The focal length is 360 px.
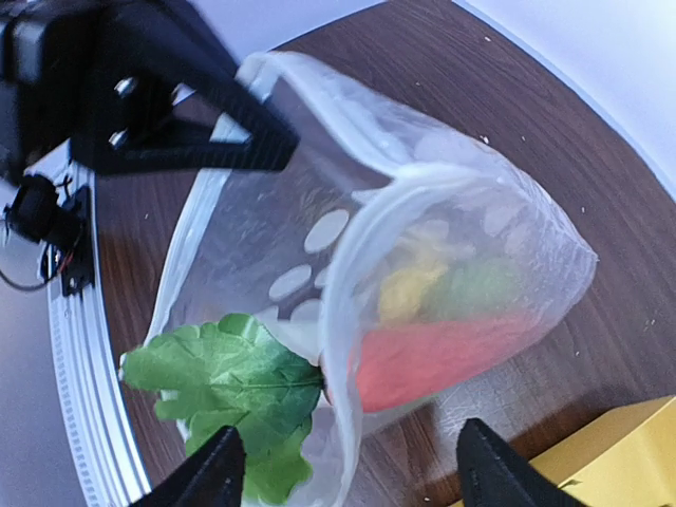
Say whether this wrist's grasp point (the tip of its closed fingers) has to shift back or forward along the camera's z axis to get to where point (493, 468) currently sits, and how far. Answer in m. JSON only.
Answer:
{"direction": "back", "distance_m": 0.028}

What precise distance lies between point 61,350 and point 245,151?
0.49m

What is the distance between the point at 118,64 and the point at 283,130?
2.37 inches

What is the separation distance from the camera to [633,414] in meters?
0.18

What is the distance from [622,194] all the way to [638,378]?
205 millimetres

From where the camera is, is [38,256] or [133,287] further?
[38,256]

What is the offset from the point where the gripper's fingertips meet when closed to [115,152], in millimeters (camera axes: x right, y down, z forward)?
(-84, -90, 16)

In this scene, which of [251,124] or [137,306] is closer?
[251,124]

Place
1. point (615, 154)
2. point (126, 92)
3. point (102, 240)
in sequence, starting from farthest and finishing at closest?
1. point (102, 240)
2. point (615, 154)
3. point (126, 92)

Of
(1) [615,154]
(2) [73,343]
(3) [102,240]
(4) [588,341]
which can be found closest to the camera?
(4) [588,341]

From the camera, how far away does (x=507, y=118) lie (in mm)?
390

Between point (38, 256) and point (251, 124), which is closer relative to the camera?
point (251, 124)

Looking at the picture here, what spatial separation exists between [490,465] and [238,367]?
0.280ft

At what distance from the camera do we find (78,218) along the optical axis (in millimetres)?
451

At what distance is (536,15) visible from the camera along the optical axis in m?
0.40

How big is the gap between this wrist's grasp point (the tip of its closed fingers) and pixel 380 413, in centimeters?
22.7

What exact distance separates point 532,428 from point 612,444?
115 mm

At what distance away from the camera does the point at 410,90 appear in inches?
17.08

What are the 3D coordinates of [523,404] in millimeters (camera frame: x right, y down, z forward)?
(161, 137, 274)

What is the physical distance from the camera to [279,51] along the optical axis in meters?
0.52

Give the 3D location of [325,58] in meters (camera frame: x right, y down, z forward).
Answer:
(-0.026, -0.293, 0.492)

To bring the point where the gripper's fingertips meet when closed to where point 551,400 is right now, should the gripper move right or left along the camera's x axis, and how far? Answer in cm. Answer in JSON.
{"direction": "right", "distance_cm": 18.8}

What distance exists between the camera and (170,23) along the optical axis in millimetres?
91

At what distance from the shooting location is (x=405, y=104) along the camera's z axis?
1.397 feet

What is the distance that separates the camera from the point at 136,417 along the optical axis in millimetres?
336

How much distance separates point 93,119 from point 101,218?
0.47 meters

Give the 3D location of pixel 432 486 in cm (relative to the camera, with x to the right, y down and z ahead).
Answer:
(7.8, 20.7, 26.2)
